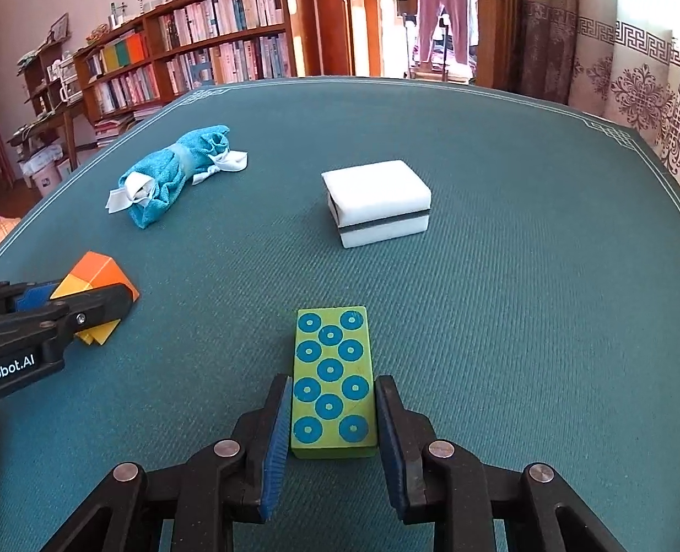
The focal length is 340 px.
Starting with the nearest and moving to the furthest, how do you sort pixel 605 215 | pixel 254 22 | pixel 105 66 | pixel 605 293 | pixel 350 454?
pixel 350 454 → pixel 605 293 → pixel 605 215 → pixel 254 22 → pixel 105 66

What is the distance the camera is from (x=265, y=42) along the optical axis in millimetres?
1177

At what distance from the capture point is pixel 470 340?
142 mm

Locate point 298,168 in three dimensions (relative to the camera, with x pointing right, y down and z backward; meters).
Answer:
(-0.033, -0.085, -0.260)

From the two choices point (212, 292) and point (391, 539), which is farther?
point (212, 292)

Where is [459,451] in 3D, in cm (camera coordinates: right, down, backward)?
(3.1, 4.4, -7.4)

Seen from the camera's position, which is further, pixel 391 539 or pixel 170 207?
pixel 170 207

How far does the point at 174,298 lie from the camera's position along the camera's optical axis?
0.174m

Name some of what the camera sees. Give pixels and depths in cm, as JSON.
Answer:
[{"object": "white sponge", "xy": [377, 201], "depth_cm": 17.3}]

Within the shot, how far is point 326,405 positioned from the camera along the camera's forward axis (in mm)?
111

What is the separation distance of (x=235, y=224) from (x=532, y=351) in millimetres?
188

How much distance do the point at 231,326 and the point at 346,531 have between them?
0.106m

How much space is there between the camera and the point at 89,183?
0.317m

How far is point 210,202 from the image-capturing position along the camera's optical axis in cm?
23.9

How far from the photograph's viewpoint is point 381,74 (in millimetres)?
2290

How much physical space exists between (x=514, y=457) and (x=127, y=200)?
0.262 m

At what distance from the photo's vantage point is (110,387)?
0.441ft

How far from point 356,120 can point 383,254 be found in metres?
0.205
